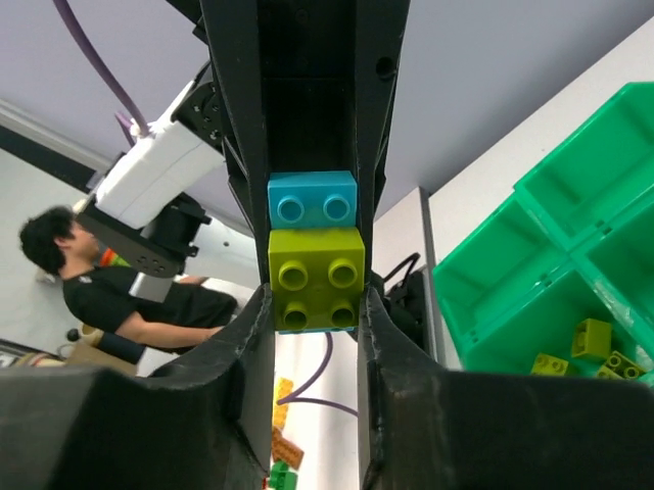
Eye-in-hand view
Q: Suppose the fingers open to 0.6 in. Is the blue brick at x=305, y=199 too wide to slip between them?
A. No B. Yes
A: B
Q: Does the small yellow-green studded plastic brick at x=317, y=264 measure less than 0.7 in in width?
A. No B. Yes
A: A
